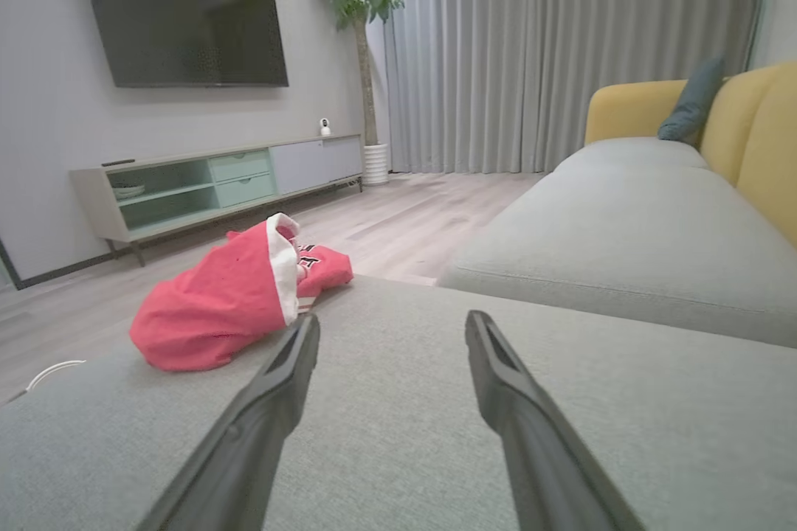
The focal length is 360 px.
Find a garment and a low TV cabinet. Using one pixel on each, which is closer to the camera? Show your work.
Garment: pixel (232, 302), depth ≈ 34.4 cm
Low TV cabinet: pixel (209, 185), depth ≈ 214.6 cm
Comparison: 34.4 < 214.6
Closer to the camera: garment
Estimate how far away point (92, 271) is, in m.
1.91
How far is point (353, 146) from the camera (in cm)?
312.5
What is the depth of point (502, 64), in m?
3.30
